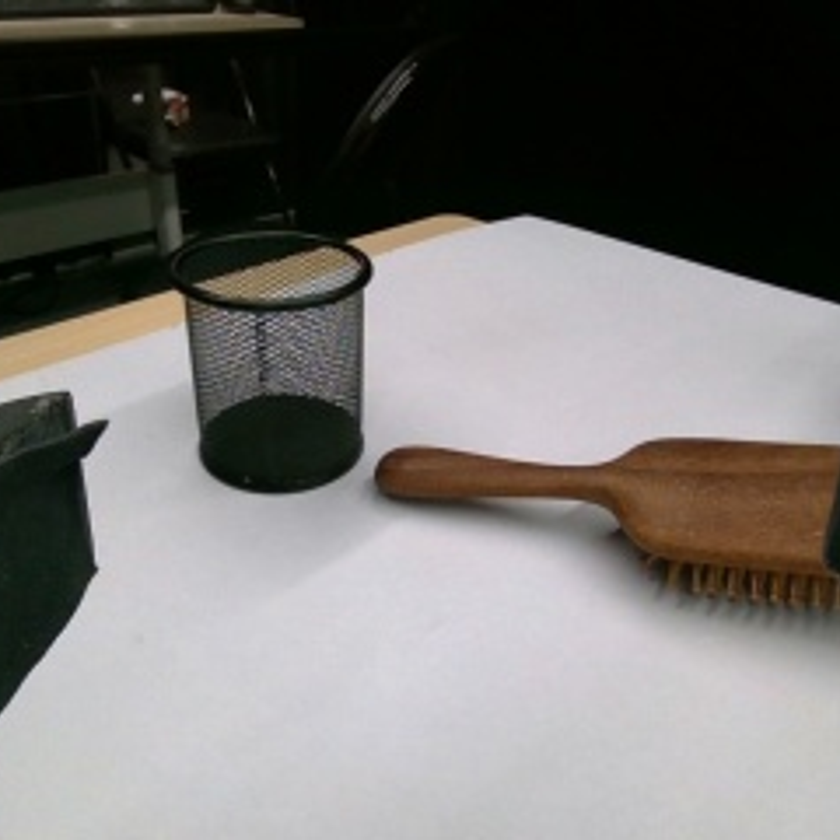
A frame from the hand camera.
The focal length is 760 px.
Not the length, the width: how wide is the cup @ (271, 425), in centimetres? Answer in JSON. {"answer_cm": 8}
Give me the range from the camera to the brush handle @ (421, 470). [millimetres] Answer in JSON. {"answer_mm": 346}
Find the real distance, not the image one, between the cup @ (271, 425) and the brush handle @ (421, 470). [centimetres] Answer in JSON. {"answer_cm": 7}
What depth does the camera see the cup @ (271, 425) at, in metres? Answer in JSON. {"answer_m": 0.34}
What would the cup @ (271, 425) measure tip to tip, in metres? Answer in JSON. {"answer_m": 0.13}
